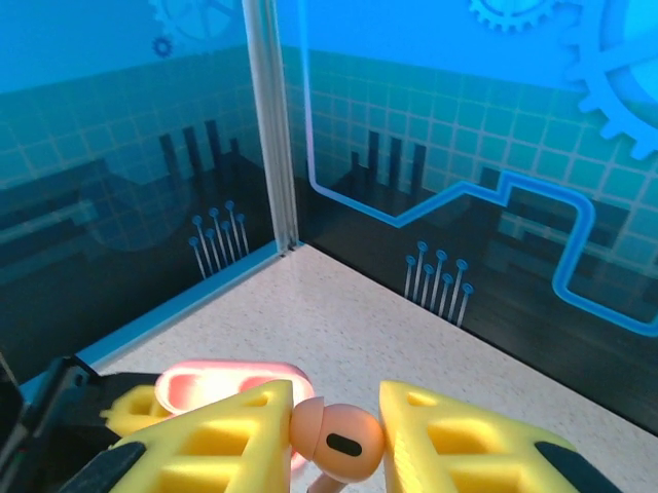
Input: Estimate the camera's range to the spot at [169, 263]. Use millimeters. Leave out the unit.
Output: 753
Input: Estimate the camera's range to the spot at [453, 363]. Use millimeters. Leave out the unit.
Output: 635
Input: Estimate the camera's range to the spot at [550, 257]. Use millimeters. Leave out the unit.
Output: 529
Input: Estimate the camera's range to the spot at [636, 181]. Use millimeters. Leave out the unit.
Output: 425
